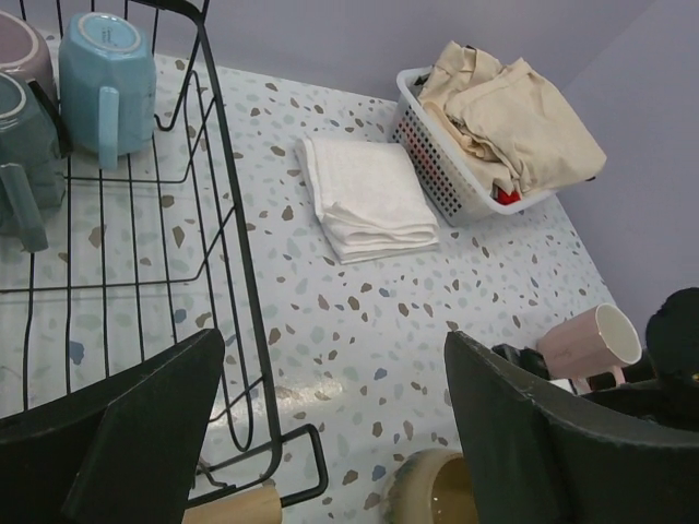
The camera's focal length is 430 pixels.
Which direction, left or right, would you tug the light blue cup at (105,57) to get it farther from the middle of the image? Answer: left
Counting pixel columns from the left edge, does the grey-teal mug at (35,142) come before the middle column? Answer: yes
